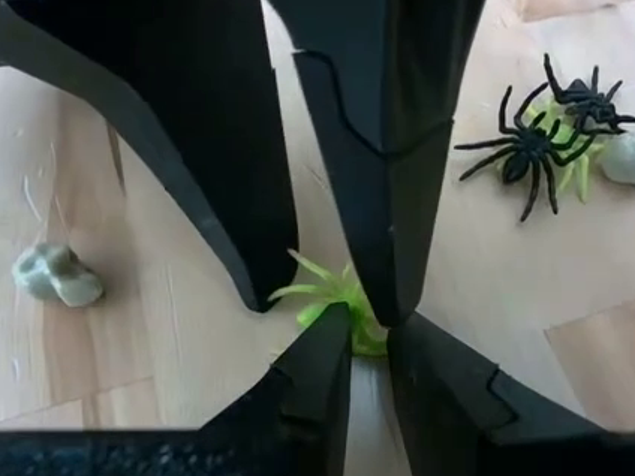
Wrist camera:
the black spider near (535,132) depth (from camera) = 12.5 centimetres
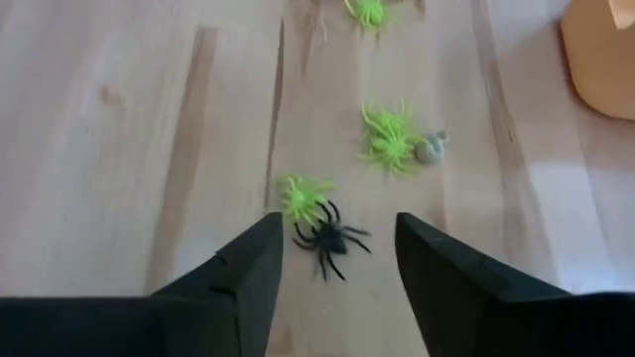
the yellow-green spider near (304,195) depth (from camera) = 14.7 centimetres
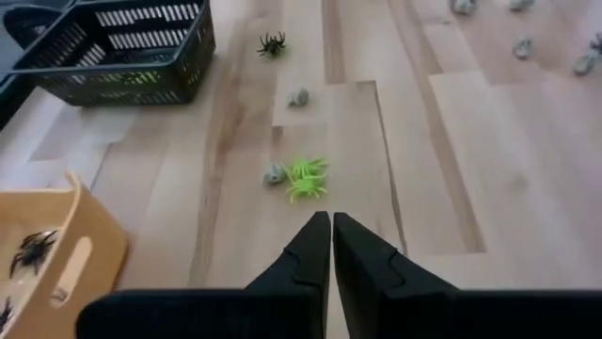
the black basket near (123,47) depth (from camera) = 33.2 centimetres
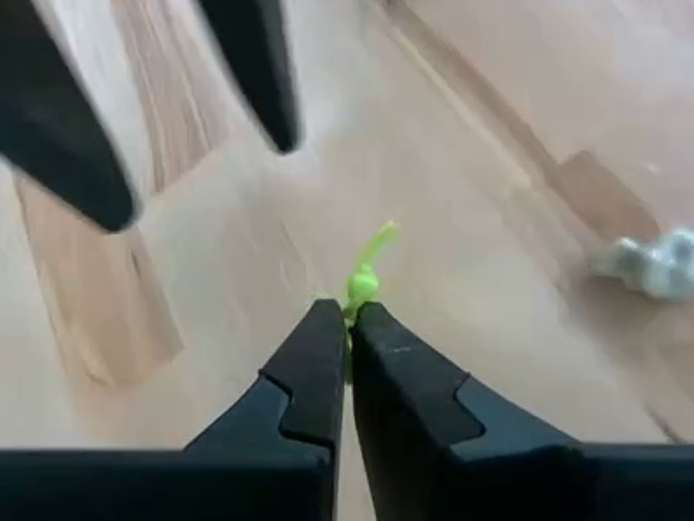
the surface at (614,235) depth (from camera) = 11.8 centimetres
